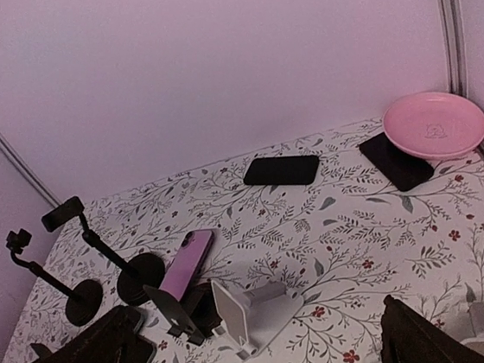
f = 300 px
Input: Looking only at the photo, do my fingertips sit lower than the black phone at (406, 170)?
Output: Yes
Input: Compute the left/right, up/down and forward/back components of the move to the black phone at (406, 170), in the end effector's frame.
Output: 24.6cm to the right / 9.3cm down / 32.8cm forward
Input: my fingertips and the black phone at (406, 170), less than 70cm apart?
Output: Yes
